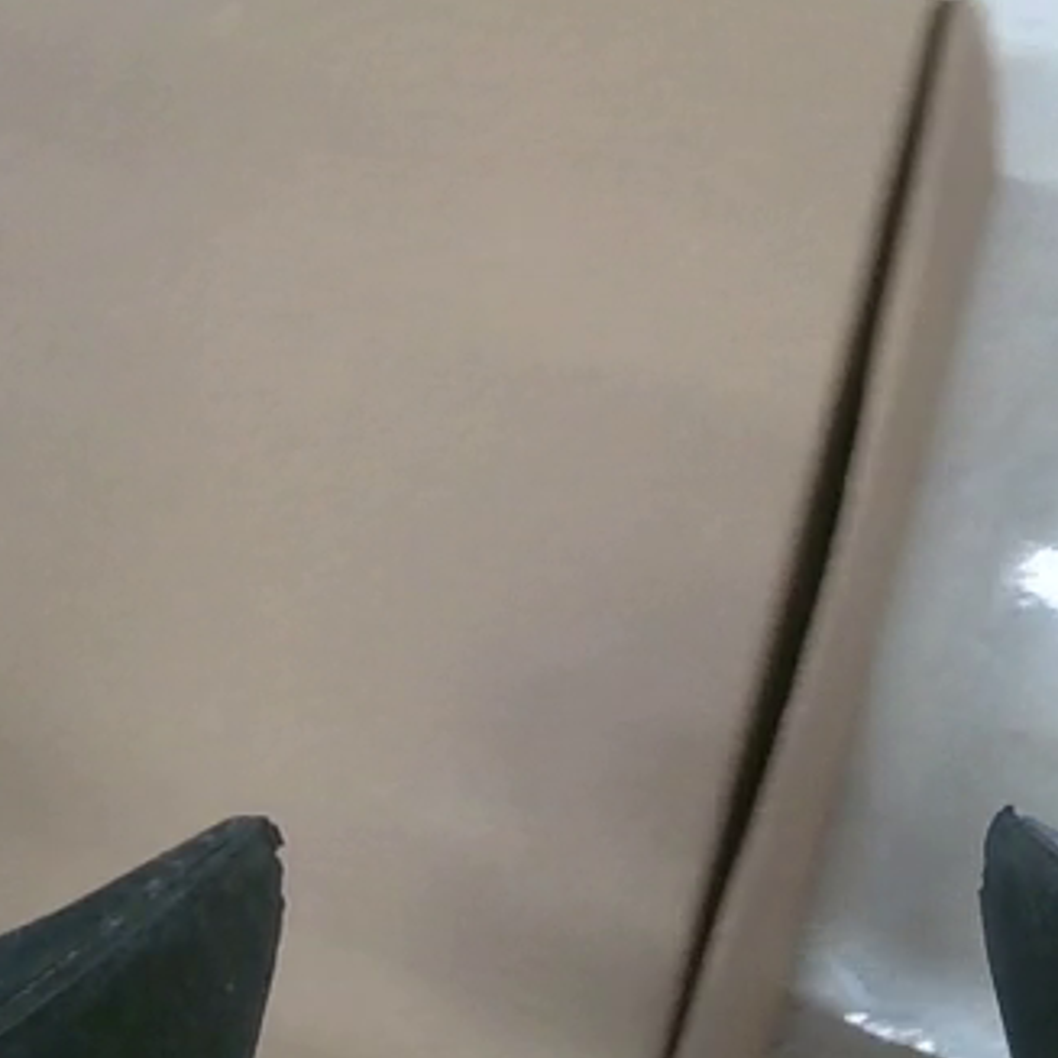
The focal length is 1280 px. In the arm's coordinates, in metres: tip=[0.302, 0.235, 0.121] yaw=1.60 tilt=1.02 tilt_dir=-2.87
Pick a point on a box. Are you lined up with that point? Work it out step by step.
Box: pixel (347, 396)
Going straight down, the gripper lands at: (735, 837)
Offset right in the image ≈ -0.064 m
Offset up in the image ≈ 0.073 m
Image right, in the arm's axes = (cos(yaw), sin(yaw)) = (cos(1.60), sin(1.60)) = (-0.029, 1.000)
Image up, in the arm's axes = (-sin(yaw), cos(yaw)) = (-1.000, -0.029)
Move = offset right × image right + offset up × image up = -0.064 × (-0.029, 1.000) + 0.073 × (-1.000, -0.029) = (-0.071, -0.066) m
Goal = tip + move = (0.302, 0.235) + (-0.071, -0.066) = (0.231, 0.169) m
Distance to move = √((-0.071)² + (-0.066)²) = 0.097 m
Lined up (within 0.02 m)? 0.097 ≥ 0.02, so no
